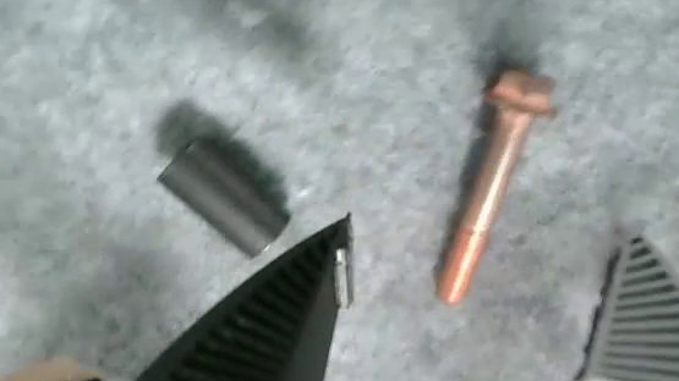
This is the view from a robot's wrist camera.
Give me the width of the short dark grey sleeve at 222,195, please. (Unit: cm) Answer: My estimate is 1.6cm.
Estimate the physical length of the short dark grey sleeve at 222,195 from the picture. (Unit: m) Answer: close to 0.033m
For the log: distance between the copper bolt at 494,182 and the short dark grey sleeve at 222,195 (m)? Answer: roughly 0.074m
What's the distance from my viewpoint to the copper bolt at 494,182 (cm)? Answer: Approximately 15.3cm.
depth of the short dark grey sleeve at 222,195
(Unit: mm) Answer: It's 144mm away.
